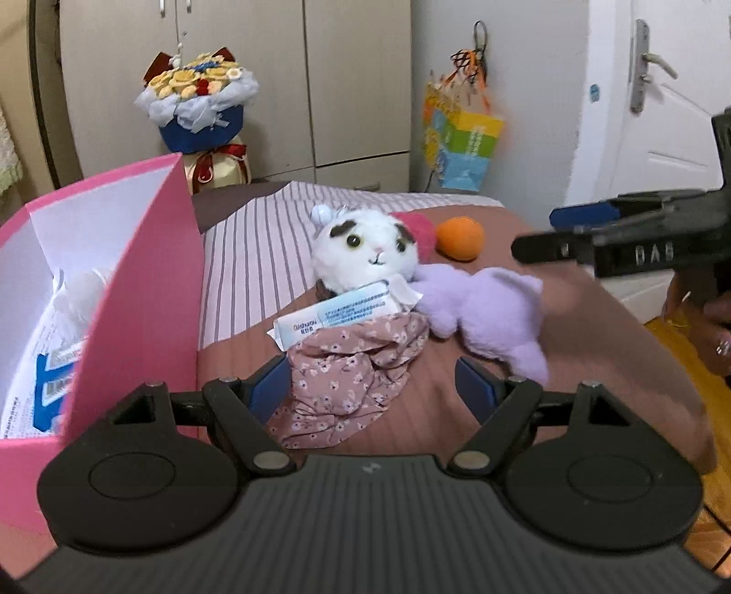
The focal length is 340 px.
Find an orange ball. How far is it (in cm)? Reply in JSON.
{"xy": [459, 237], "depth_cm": 29.2}
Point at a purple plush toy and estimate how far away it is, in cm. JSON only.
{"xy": [489, 315], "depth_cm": 20.7}
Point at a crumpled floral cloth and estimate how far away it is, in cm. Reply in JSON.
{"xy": [352, 365], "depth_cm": 16.1}
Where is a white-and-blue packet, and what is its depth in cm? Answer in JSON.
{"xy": [338, 313], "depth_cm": 18.1}
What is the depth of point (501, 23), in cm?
56.3
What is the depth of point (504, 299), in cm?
21.2
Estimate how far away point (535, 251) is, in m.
0.175
